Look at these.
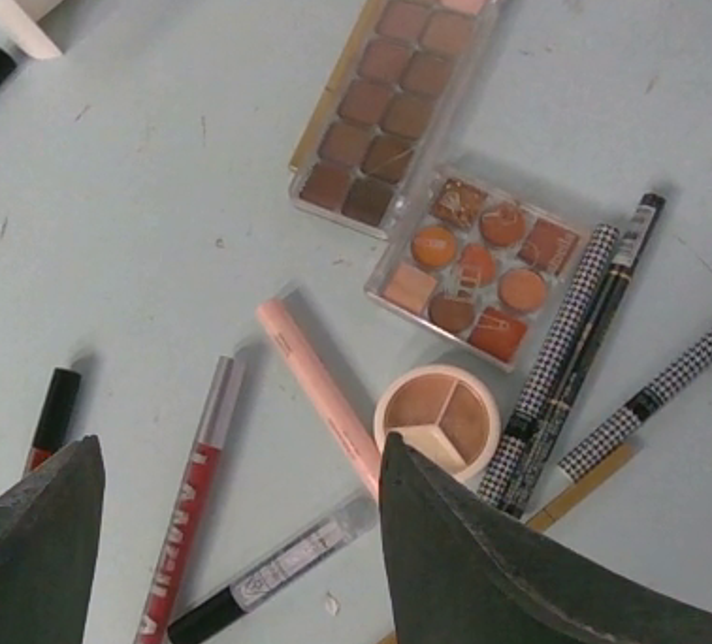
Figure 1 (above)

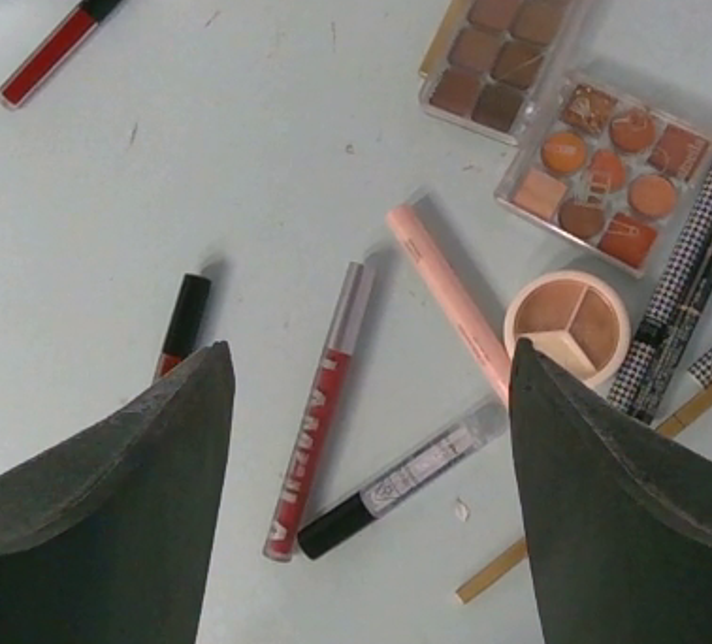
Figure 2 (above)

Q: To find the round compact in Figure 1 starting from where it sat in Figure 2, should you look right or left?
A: left
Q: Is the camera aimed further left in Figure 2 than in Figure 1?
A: yes
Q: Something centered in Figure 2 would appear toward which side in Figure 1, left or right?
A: left
